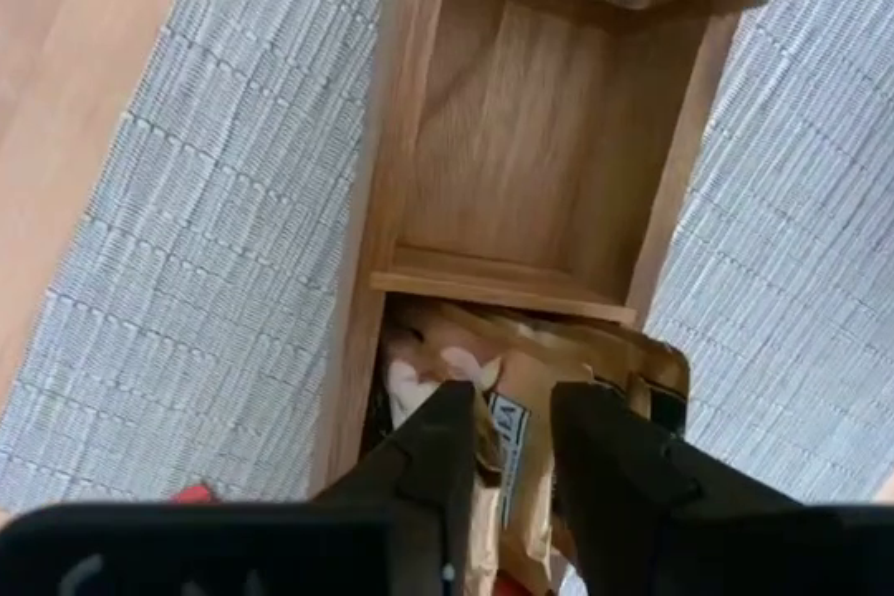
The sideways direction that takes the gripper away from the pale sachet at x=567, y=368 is left.
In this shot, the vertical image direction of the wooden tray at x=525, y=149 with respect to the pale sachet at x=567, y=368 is up.
